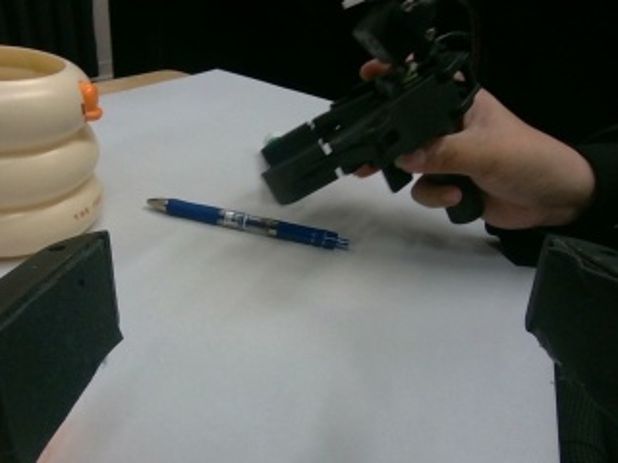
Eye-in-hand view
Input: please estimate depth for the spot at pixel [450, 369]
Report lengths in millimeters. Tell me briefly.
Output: The spot at pixel [450, 369] is at a depth of 226 millimeters.
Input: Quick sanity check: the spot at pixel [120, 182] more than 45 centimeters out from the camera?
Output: no
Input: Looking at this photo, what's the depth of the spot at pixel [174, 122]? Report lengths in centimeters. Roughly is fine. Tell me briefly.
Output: The range from the camera to the spot at pixel [174, 122] is 45 centimeters.
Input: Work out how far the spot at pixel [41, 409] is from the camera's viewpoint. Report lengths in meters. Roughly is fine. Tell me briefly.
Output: The depth of the spot at pixel [41, 409] is 0.07 meters.
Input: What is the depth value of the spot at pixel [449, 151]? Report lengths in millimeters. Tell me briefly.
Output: In this image, the depth of the spot at pixel [449, 151] is roughly 256 millimeters.
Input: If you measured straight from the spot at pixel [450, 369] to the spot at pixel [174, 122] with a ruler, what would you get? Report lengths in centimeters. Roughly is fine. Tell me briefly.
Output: The distance from the spot at pixel [450, 369] to the spot at pixel [174, 122] is 37 centimeters.
